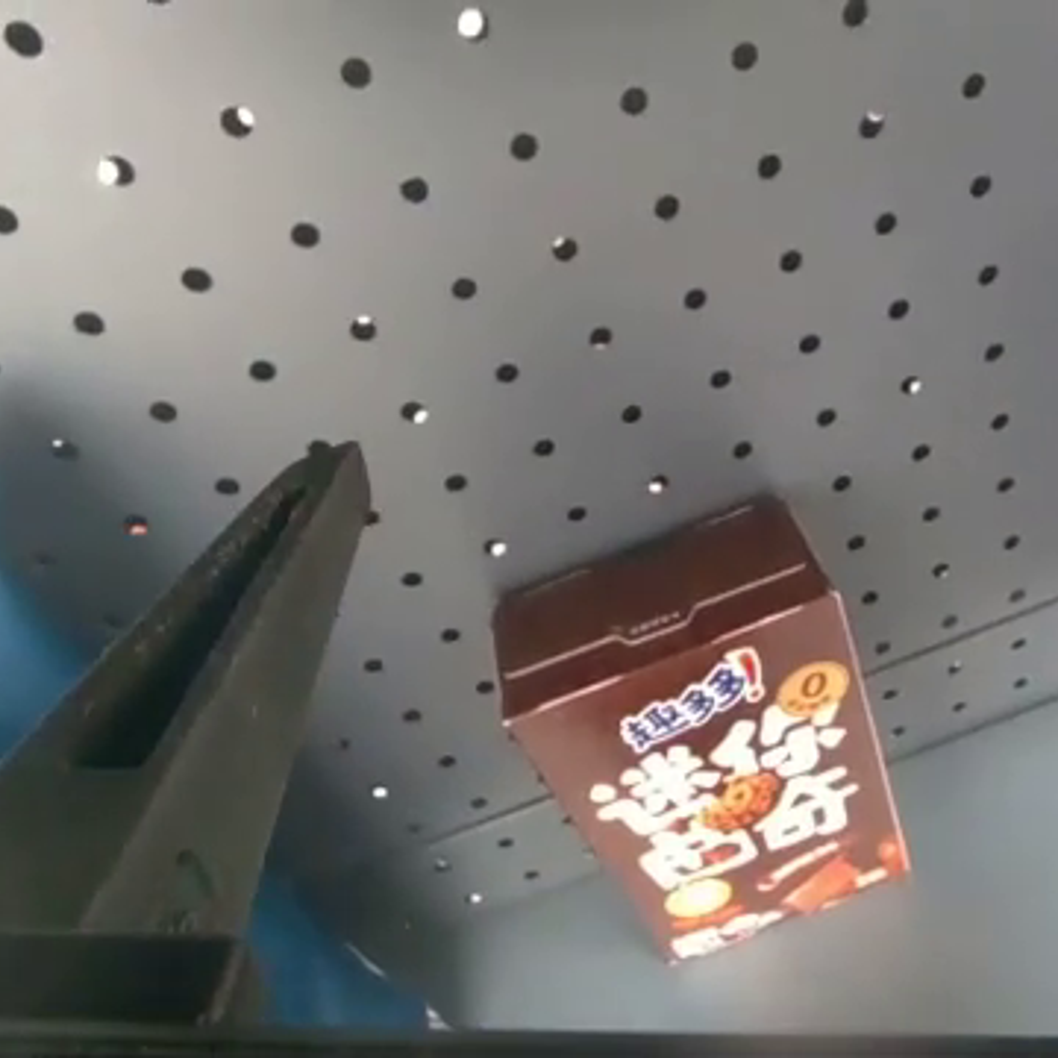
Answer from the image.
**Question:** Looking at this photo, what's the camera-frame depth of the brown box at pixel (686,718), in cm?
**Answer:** 25.4 cm

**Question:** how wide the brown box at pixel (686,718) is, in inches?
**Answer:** 3.4 in

